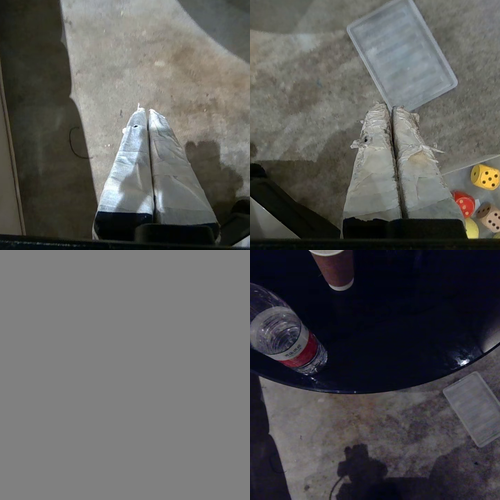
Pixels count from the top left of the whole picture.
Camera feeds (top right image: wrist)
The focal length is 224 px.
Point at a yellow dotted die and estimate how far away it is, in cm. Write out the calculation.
Location: (485, 176)
Edge pixels: (482, 187), (489, 166)
Size in the image = sqrt((489 - 482)**2 + (187 - 166)**2) = 22 px
Actual size ~ 5.2 cm
Depth = focal length * actual size / size in the image = 224 * 5.2 / 22 = 52.9 cm
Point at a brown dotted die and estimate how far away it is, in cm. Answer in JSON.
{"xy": [491, 216], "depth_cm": 51.1}
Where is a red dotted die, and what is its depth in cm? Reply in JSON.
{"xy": [464, 203], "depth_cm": 51.5}
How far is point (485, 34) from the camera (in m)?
0.570
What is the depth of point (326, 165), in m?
0.588
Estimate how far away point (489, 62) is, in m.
0.568
